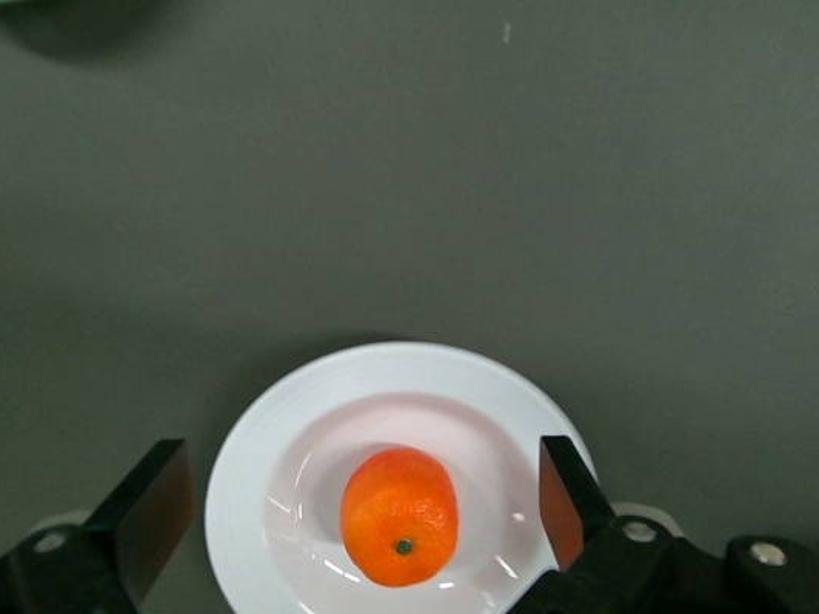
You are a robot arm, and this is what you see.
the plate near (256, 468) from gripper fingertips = 19 cm.
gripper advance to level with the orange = 14 cm.
